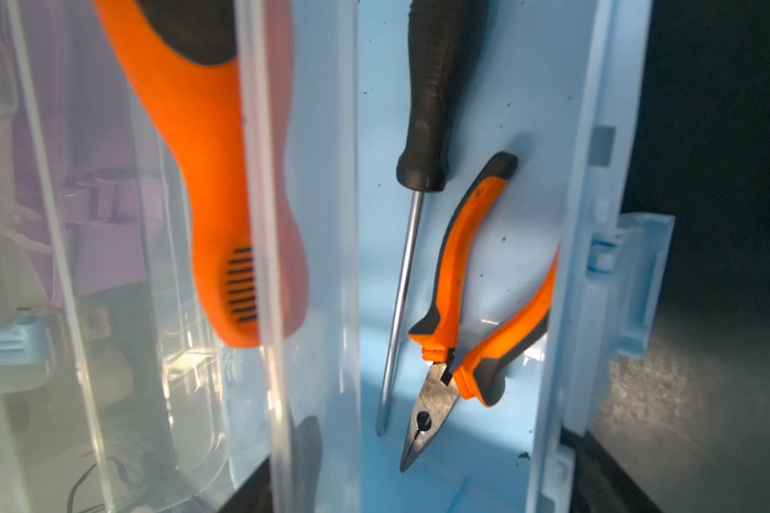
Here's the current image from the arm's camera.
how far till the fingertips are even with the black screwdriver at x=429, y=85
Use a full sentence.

In the pointing direction, the distance still to close between the jaws and the black screwdriver at x=429, y=85 is 9.0 cm.

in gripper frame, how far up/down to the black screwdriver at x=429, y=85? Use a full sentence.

The up/down offset of the black screwdriver at x=429, y=85 from the tool axis, in the tool frame, is 8.3 cm up.

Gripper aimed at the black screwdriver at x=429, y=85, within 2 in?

no

